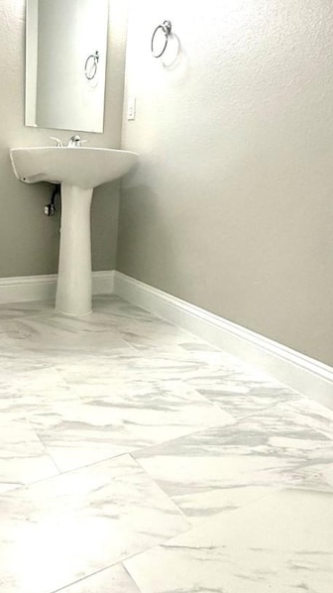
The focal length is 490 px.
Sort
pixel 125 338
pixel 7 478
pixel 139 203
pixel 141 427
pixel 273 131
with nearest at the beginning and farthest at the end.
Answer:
pixel 7 478
pixel 141 427
pixel 273 131
pixel 125 338
pixel 139 203

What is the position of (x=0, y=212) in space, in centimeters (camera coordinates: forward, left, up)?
(227, 80, 41)

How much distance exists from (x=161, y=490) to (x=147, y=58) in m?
1.98

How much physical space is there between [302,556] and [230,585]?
0.17m

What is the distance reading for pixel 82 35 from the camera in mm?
2324

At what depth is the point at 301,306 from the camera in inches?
66.1

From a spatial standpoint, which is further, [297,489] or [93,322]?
[93,322]

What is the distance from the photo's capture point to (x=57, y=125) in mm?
2332

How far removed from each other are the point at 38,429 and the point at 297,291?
931mm

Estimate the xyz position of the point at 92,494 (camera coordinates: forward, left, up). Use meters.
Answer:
(1.12, 0.17, -0.43)

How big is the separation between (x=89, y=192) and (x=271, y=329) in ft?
3.44

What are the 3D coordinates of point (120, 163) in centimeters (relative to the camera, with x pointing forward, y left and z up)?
(217, 21, 61)

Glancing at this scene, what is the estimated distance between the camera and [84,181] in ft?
7.03

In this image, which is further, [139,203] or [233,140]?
[139,203]

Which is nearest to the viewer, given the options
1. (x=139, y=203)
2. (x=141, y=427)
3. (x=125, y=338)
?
(x=141, y=427)

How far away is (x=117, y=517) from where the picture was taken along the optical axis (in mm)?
1063

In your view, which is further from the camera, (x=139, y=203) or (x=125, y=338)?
(x=139, y=203)

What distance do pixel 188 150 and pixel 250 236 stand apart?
1.73 feet

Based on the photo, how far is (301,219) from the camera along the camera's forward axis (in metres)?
1.65

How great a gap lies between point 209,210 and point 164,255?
39cm

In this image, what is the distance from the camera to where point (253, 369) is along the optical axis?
1.88 metres

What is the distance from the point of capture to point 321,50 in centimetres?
150

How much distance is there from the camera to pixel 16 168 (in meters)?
2.16
